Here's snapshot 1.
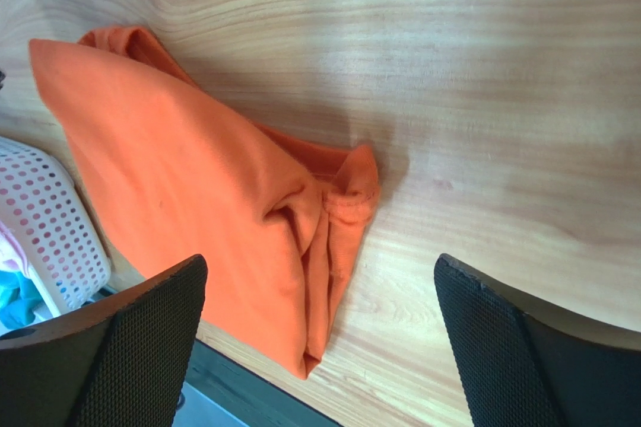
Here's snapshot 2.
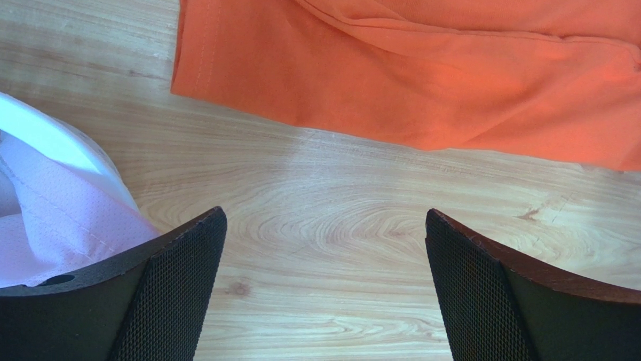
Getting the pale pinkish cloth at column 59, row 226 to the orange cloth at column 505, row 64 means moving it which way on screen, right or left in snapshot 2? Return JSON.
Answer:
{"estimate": "right"}
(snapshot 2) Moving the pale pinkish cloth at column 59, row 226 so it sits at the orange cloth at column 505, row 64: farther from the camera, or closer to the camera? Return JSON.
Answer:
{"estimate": "farther"}
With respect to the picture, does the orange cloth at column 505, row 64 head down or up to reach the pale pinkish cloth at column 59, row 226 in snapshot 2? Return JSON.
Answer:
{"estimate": "down"}
